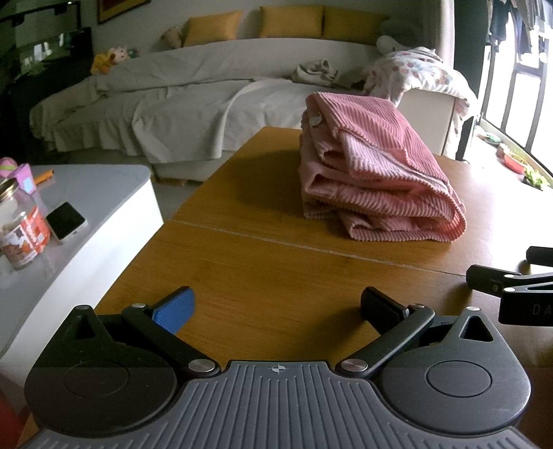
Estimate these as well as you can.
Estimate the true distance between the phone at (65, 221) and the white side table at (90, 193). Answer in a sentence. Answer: The straight-line distance between the phone at (65, 221) and the white side table at (90, 193) is 11.8 cm.
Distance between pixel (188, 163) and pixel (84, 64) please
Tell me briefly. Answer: Pixel (188, 163) and pixel (84, 64) sit about 188.8 cm from each other.
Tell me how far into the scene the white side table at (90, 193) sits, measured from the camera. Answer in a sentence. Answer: The camera sees the white side table at (90, 193) at a depth of 48.5 cm.
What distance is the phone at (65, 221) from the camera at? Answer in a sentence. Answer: The distance between the lens and the phone at (65, 221) is 39.0 cm.
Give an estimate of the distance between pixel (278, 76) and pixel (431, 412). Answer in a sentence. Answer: A string stretched from pixel (278, 76) to pixel (431, 412) would measure 155.8 cm.
